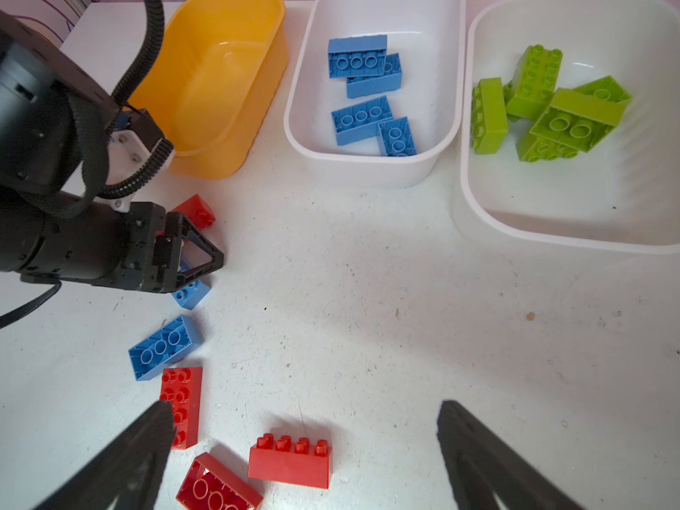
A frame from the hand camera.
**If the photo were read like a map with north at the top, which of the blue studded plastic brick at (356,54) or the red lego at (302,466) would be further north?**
the blue studded plastic brick

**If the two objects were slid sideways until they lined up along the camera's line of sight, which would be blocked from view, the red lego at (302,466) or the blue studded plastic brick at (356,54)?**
the blue studded plastic brick

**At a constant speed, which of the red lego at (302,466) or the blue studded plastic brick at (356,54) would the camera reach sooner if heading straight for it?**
the red lego

